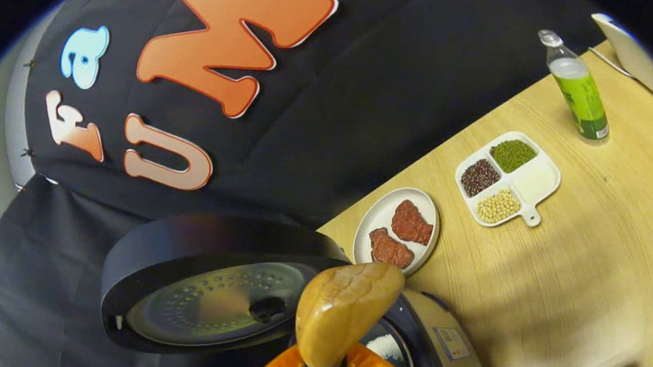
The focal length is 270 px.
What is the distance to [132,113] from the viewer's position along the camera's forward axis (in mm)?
490

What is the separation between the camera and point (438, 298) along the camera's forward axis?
0.334 m

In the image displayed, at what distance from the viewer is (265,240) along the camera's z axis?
5.48 inches

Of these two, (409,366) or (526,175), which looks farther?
(526,175)

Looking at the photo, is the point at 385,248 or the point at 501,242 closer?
the point at 501,242

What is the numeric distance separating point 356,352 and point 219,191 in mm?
693

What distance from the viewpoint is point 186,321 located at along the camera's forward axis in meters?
0.181

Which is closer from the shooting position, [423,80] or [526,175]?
[526,175]

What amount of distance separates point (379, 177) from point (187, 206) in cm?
60.7

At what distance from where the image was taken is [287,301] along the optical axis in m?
0.236

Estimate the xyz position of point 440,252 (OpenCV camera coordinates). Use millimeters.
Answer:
(195, 125, 391)

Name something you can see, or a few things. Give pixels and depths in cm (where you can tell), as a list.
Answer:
- green bottle [582,92]
- spoon [346,310]: 8.1 cm
- white plate [397,231]: 48.9 cm

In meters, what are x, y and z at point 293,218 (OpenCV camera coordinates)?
(-0.103, 0.120, 0.783)

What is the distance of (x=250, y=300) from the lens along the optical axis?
0.687ft

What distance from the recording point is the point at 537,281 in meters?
0.222

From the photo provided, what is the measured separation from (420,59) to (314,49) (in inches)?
7.83

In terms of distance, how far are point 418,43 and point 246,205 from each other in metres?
0.655

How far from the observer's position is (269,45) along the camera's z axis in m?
0.423
